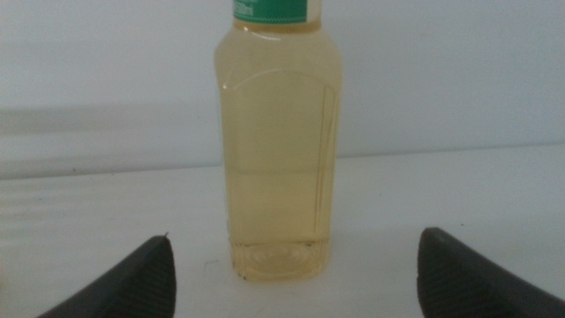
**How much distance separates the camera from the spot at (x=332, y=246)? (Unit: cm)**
28.1 cm

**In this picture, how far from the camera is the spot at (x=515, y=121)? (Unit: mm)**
371 mm

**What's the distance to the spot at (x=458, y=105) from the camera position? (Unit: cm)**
35.8 cm

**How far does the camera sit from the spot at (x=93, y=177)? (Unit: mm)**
344 mm

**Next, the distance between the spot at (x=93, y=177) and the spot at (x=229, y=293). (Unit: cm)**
17.8 cm

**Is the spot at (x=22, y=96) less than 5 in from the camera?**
nope

